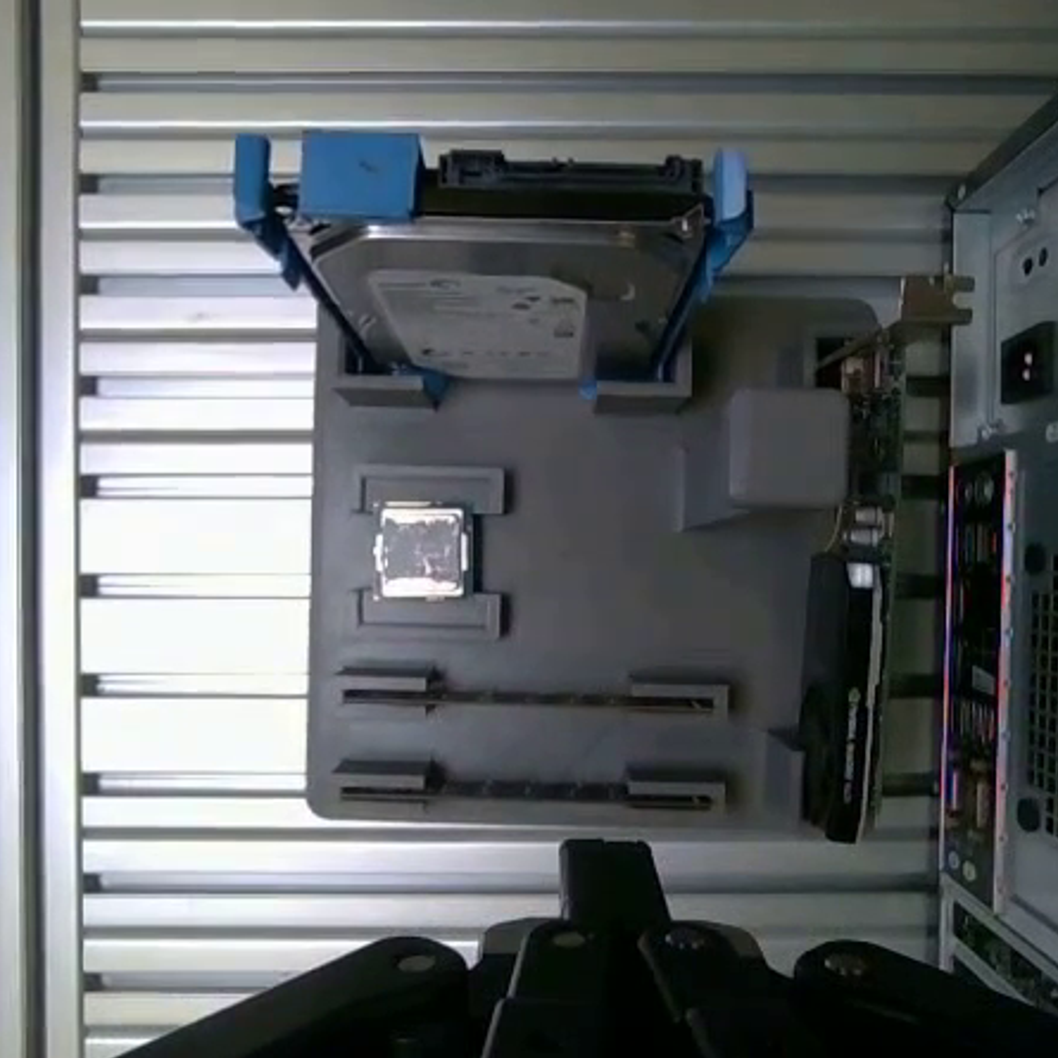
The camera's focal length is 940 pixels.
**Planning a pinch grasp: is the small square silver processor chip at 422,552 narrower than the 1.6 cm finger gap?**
no

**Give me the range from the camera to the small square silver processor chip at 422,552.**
350 mm

